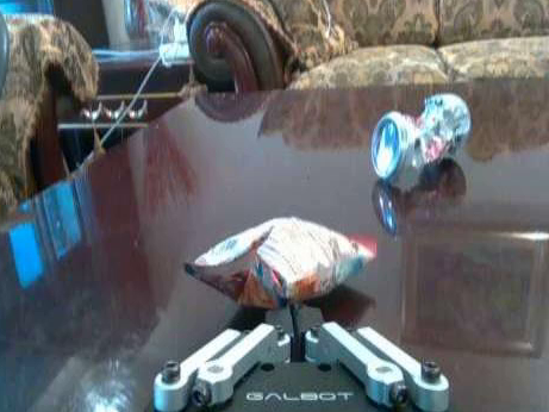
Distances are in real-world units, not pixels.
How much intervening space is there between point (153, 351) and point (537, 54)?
124.3cm

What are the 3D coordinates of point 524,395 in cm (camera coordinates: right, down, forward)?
(12.2, 6.9, 19.1)

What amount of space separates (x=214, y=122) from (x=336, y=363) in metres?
0.57

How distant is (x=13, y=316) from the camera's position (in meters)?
0.28

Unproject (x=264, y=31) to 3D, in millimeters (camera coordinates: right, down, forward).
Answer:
(-31, -421, 1229)

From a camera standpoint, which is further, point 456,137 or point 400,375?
point 456,137

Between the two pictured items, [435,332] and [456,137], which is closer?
[435,332]

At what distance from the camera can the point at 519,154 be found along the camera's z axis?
432mm

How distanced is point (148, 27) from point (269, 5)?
84.9 cm

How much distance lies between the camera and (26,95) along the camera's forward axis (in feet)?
2.85

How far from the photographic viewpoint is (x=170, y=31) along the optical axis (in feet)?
5.45

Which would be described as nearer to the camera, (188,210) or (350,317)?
(350,317)

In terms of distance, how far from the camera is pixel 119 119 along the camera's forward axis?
152.8cm

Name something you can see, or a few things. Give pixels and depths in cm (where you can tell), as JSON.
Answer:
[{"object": "clear bottle", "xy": [422, 133]}, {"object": "pinkish wrapper", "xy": [280, 261], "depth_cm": 22.8}]

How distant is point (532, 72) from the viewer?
102.2 centimetres

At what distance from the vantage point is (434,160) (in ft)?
1.29

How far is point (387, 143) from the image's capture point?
0.40 m

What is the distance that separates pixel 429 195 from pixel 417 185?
2.4cm
